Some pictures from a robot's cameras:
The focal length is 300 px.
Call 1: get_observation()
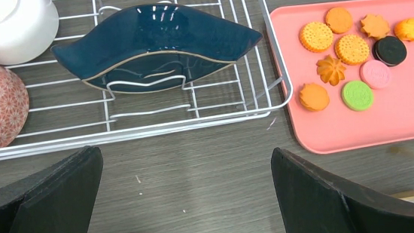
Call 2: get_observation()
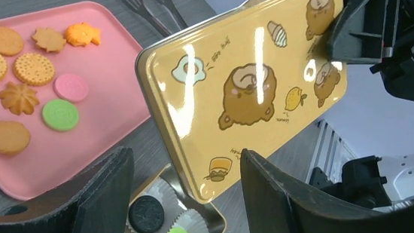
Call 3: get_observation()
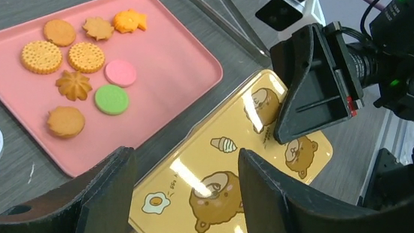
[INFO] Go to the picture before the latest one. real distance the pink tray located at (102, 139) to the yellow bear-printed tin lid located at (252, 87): 25.3 cm.
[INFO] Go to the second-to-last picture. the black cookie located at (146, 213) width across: 4.7 cm.
